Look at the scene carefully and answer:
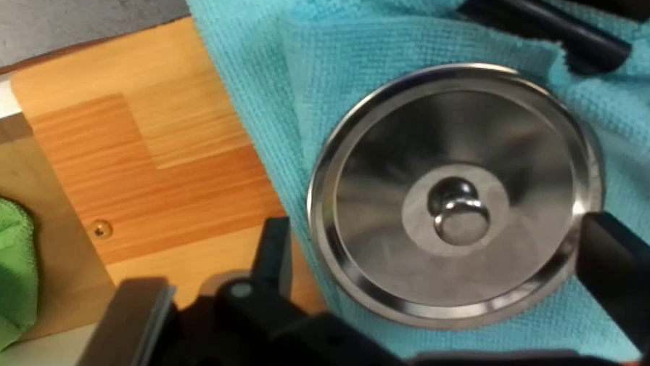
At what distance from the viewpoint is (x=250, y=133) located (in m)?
0.180

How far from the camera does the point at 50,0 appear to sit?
754 millimetres

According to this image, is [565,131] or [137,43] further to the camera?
[137,43]

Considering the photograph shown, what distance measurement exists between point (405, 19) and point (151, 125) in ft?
0.318

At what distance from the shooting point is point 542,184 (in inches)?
6.28

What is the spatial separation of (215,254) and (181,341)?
108 millimetres

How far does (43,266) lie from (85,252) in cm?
2.7

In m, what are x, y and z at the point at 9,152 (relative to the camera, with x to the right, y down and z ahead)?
(-0.166, -0.016, 0.288)

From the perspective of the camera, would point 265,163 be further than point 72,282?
No

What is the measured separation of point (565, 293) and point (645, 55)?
8.6cm

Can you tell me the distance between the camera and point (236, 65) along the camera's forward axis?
0.173 metres

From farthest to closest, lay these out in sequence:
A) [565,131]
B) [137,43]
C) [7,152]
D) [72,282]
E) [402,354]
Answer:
[72,282] > [7,152] > [402,354] > [137,43] > [565,131]

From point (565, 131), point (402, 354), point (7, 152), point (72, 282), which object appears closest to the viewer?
point (565, 131)

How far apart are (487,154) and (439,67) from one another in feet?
0.100

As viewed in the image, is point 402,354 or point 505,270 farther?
point 402,354

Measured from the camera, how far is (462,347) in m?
0.204

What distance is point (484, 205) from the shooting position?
16.2 centimetres

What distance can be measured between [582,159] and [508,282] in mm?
45

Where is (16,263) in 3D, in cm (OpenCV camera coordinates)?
(-17.8, 4.7, 31.7)

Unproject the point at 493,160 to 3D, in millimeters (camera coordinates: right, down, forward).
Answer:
(51, -7, 159)

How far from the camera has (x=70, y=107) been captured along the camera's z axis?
191 millimetres

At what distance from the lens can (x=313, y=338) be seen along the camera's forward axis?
0.095m

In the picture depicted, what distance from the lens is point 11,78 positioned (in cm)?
18.9
